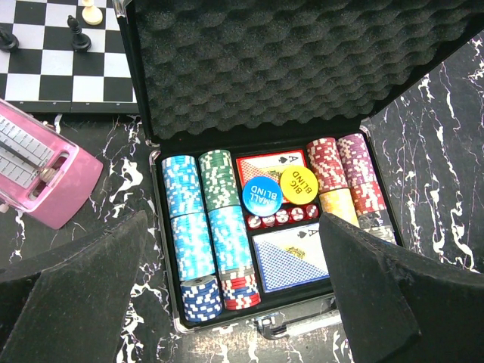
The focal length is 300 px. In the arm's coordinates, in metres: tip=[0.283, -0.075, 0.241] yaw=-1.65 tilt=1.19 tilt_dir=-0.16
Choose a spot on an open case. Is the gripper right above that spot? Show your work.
Open case: at (249, 68)
Where the gripper would land: (199, 249)
Error right in the image ≈ 0.025 m
Error up in the image ≈ 0.142 m
Image right, in the arm's axes = (cos(yaw), sin(yaw)) = (cos(-1.65), sin(-1.65)) = (-0.079, -0.997)
Image up, in the arm's axes = (-sin(yaw), cos(yaw)) = (0.997, -0.079)
Move = error right × image right + error up × image up = 0.025 × (-0.079, -0.997) + 0.142 × (0.997, -0.079) = (0.140, -0.036) m
New position = tip + move = (0.283, -0.075) + (0.140, -0.036) = (0.423, -0.111) m
Length of the move = √(0.140² + (-0.036)²) = 0.145 m
Lined up (within 0.02 m)? 0.145 ≥ 0.02, so no
